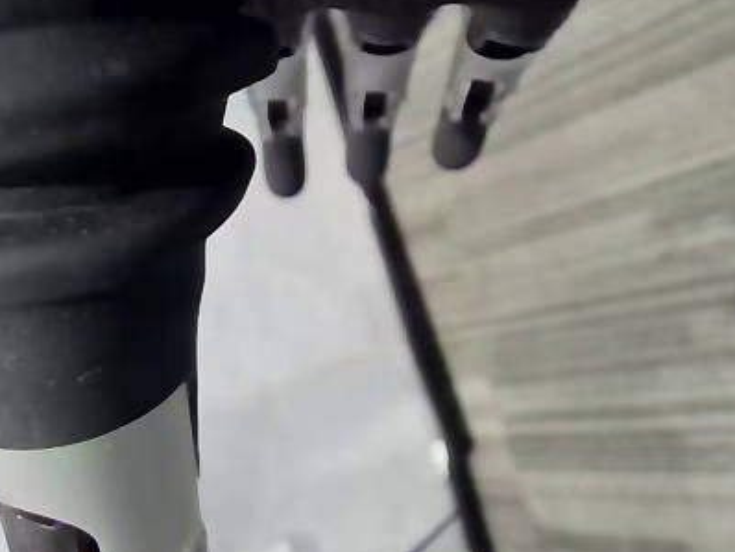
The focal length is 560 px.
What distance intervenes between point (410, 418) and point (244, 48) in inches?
26.80

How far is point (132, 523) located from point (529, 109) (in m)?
0.61

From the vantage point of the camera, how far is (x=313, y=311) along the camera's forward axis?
2.054ft

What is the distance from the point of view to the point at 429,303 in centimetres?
74.9

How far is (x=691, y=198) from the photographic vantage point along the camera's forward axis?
0.53 metres

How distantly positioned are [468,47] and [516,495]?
0.70 meters

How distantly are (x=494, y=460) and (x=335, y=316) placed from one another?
286 mm

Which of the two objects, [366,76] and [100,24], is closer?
[100,24]

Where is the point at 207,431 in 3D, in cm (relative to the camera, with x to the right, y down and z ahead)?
(-14.3, 13.9, 49.9)

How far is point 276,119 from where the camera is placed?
0.16 m

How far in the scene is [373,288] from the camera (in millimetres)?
709

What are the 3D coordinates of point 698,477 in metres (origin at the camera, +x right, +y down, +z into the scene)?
(0.325, 0.197, 0.587)

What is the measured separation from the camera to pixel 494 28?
0.11 m

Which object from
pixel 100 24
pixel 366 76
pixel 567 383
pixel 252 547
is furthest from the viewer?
pixel 567 383

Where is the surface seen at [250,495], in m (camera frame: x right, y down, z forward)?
(-0.108, 0.201, 0.517)

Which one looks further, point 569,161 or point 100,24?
point 569,161

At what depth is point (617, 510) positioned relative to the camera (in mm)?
648

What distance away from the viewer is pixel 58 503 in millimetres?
61

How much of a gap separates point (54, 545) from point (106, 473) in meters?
0.01

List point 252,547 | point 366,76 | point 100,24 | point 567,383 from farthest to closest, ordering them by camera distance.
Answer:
point 567,383 > point 252,547 > point 366,76 > point 100,24

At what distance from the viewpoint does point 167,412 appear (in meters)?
0.07

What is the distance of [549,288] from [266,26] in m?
0.62

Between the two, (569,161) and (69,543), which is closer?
(69,543)
